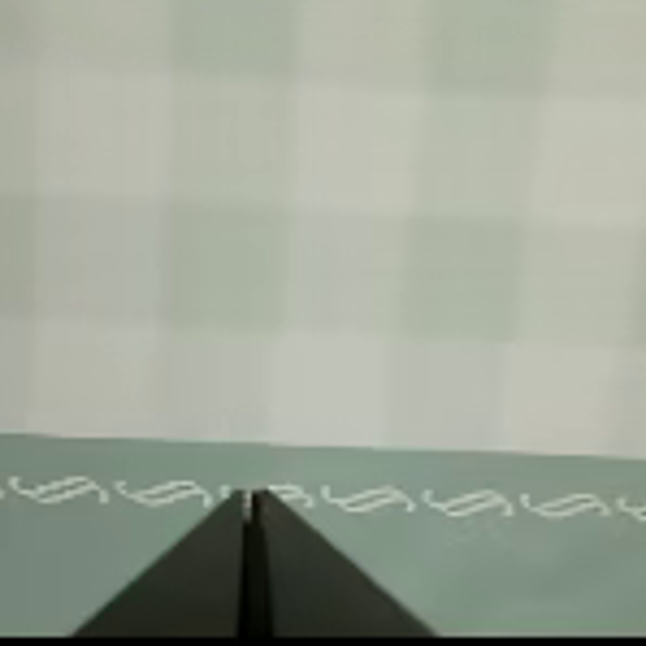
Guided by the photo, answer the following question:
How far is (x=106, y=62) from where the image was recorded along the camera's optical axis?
0.312 meters

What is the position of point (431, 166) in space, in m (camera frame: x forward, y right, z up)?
(0.335, 0.036, 0.052)

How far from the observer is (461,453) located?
0.355 m

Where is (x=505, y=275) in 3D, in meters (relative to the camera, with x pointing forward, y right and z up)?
(0.346, 0.062, 0.016)

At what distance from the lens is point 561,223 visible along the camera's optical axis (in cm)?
34.3

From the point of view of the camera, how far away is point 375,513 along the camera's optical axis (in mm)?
355

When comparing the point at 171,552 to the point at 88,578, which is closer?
the point at 171,552

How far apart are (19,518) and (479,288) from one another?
178mm

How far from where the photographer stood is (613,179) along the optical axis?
1.124 ft

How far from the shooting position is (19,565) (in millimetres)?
341

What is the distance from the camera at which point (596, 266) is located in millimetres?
347

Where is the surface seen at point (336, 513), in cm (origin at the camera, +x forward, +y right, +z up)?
(35.3, 0.4, -6.8)

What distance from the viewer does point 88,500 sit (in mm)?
340

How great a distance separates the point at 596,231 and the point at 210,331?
13.5cm

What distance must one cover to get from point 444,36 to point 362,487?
0.155 metres

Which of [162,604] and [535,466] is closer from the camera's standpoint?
[162,604]

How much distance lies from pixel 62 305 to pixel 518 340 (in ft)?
0.510

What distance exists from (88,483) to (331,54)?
6.53 inches

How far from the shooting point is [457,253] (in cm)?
34.3

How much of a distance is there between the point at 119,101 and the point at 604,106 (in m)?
0.159
